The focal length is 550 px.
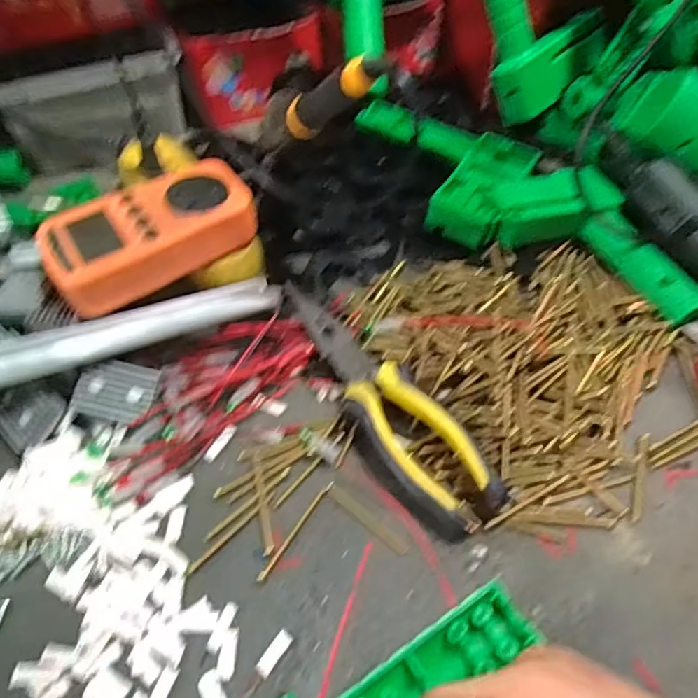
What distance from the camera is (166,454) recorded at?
0.322 metres

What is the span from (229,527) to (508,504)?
15.2 cm

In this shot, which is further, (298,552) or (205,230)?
(205,230)

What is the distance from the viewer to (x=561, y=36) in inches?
19.11

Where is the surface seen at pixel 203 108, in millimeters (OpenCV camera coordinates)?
(-139, -230, 521)

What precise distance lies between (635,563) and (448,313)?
0.176 metres

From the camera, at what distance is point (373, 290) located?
1.264 feet

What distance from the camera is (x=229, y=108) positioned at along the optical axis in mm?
532

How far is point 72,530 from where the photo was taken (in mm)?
292

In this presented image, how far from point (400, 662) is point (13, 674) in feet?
0.585

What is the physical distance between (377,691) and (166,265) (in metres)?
0.257

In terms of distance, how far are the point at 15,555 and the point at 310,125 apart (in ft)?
1.039

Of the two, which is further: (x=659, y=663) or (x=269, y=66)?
(x=269, y=66)

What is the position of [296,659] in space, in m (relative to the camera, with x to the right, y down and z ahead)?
(-0.025, 0.146, 0.258)

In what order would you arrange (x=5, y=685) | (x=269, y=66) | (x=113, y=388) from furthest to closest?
(x=269, y=66), (x=113, y=388), (x=5, y=685)

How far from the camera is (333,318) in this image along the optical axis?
13.93 inches

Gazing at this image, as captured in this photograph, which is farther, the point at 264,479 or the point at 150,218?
the point at 150,218

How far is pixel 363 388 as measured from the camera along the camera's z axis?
320 millimetres

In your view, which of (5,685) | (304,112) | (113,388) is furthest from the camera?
(304,112)

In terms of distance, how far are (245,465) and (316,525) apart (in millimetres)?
55

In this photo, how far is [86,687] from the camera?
0.248m

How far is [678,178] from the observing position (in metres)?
0.386

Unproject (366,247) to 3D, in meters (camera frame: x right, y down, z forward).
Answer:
(0.014, -0.081, 0.434)
